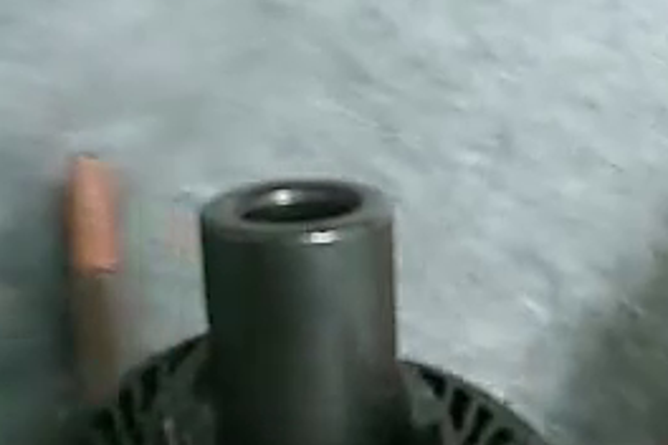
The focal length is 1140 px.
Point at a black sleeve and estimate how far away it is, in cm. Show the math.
Location: (297, 286)
Edges: (210, 386), (401, 370)
Size in the image = sqrt((401 - 210)^2 + (386 - 370)^2) = 192 px
Physical size: about 2.0 cm
Distance = focal length * physical size / size in the image = 1140 * 2.0 / 192 = 11.9 cm
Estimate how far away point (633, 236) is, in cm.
27.7
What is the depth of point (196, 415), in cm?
11.3
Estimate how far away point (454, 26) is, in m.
0.300
